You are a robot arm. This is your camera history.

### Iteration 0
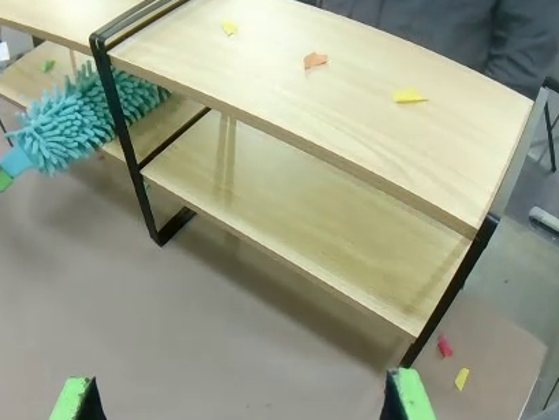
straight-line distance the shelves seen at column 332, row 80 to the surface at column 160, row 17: 22.1cm

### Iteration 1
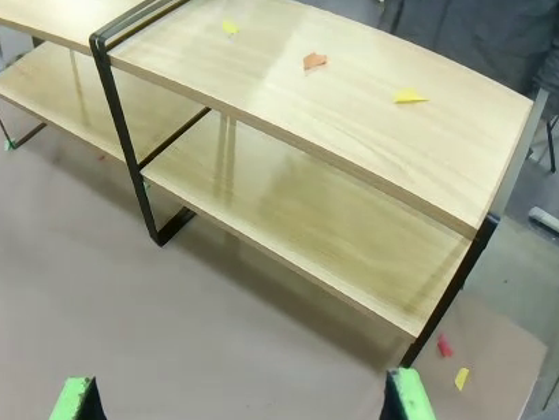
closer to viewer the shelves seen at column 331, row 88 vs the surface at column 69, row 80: the shelves seen at column 331, row 88
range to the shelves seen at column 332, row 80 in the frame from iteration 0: 44.5cm

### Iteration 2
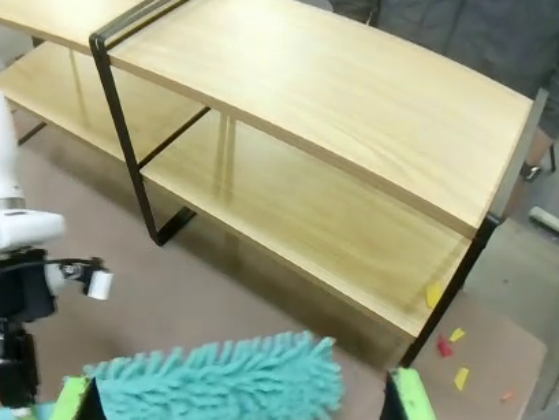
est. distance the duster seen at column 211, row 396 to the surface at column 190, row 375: 2.9cm
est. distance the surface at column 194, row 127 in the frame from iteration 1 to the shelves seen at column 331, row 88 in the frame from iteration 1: 28.6cm
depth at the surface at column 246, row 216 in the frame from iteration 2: 57.6cm
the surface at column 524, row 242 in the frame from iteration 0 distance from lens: 182.0cm
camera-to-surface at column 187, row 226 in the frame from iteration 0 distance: 76.2cm
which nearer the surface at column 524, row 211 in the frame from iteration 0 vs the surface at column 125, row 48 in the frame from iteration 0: the surface at column 125, row 48 in the frame from iteration 0
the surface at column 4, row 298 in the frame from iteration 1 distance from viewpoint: 66.8cm
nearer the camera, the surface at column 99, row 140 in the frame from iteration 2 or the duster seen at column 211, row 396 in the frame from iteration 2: the duster seen at column 211, row 396 in the frame from iteration 2
